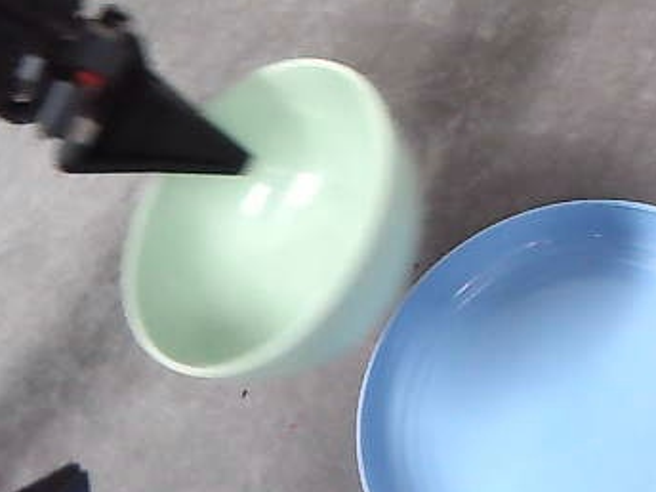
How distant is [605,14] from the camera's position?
0.50m

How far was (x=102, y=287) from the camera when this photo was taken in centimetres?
60.3

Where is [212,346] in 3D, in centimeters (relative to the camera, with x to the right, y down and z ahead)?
(-5.3, 4.6, 39.8)

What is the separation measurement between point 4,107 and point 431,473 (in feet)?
0.79

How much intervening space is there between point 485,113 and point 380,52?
108mm

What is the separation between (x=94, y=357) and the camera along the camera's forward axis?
56.8 cm

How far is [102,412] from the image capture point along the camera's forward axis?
21.21 inches

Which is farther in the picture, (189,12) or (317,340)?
(189,12)

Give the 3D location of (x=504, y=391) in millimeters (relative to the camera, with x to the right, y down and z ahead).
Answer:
(84, 69, 401)

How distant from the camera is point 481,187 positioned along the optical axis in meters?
0.48

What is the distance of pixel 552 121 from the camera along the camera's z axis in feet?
1.57

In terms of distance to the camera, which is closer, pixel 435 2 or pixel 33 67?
pixel 33 67

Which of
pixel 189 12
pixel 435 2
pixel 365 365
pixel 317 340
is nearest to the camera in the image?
pixel 317 340

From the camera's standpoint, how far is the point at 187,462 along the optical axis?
0.48 metres

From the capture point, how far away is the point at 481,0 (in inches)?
21.97

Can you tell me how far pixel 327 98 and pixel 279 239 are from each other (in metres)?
0.08

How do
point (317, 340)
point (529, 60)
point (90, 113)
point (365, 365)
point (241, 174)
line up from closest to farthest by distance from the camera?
point (317, 340) → point (90, 113) → point (241, 174) → point (365, 365) → point (529, 60)

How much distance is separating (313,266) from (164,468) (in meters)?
0.16

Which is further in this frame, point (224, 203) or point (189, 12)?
point (189, 12)

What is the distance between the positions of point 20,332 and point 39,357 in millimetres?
35

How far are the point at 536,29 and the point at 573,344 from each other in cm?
21.6

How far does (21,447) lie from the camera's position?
56.0 centimetres

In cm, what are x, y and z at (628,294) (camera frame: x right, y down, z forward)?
(14.2, 2.3, 39.7)
